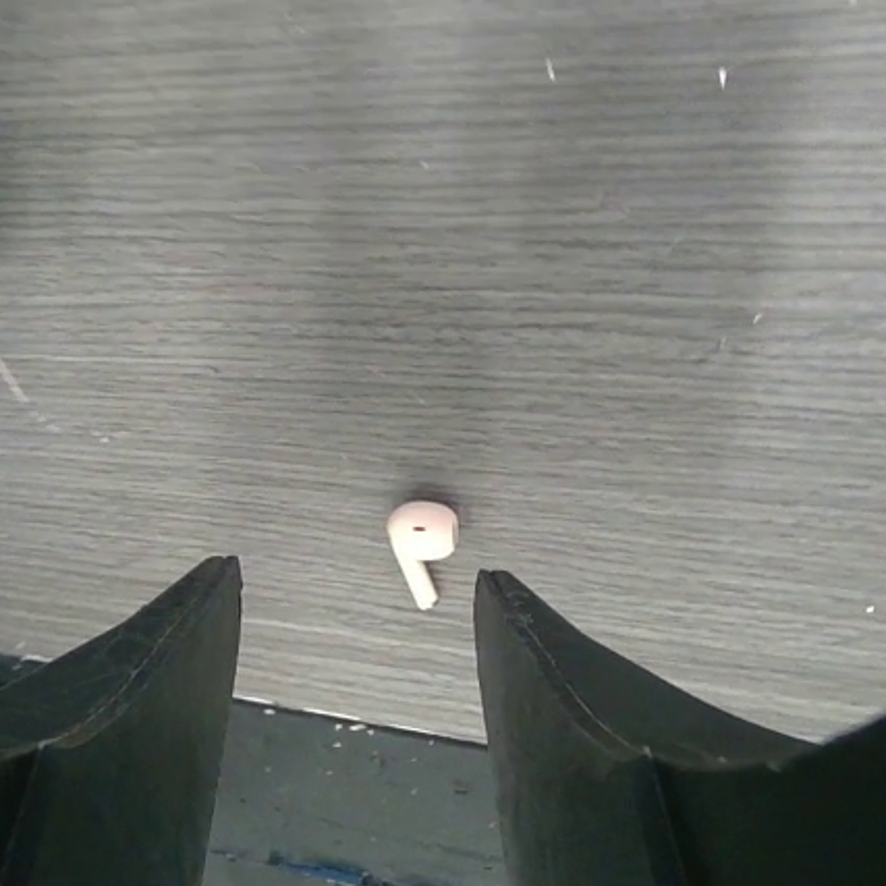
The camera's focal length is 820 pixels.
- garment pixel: Not in this picture.
